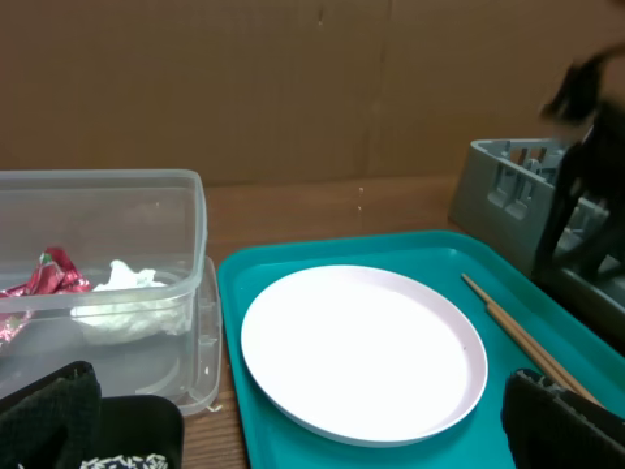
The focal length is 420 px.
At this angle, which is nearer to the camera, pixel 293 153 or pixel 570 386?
pixel 570 386

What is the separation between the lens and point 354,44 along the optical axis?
578mm

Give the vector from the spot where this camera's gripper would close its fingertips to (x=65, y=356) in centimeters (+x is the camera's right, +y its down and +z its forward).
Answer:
(-14.0, 3.6, 14.4)

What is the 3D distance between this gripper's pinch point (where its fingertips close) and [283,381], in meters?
0.215

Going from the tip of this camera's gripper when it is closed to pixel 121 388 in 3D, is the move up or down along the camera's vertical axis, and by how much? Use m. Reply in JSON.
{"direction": "down", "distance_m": 0.065}

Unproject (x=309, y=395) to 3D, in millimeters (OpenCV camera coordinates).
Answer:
(-2, 111, 291)

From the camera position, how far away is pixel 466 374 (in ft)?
1.038

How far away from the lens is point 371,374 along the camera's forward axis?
0.315 meters

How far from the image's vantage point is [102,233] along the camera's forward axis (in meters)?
0.388

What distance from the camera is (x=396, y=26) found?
1.913 feet

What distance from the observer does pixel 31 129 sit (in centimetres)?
51.3

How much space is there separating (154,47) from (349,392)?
45.5 cm

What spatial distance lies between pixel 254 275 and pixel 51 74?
348 millimetres

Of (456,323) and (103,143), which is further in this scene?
(103,143)

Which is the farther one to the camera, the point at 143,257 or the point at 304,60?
the point at 304,60

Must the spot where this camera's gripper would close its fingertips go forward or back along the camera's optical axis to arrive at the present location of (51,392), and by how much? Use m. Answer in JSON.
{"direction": "back", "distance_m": 0.018}

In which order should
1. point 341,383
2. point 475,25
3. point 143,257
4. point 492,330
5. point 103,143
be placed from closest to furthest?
point 341,383, point 492,330, point 143,257, point 103,143, point 475,25

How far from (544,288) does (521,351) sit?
121 millimetres

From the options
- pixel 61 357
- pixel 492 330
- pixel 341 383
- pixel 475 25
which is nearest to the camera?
pixel 61 357

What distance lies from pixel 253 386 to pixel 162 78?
1.337 feet

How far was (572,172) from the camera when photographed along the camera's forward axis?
0.923 feet

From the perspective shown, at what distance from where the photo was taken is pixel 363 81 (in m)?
0.608

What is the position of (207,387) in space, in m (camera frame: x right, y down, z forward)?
(-0.074, 0.109, 0.298)

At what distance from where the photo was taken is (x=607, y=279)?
15.03 inches

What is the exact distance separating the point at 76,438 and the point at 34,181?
336mm

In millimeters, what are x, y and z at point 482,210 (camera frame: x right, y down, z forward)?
(212, -30, 532)

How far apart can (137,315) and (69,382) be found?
0.163 meters
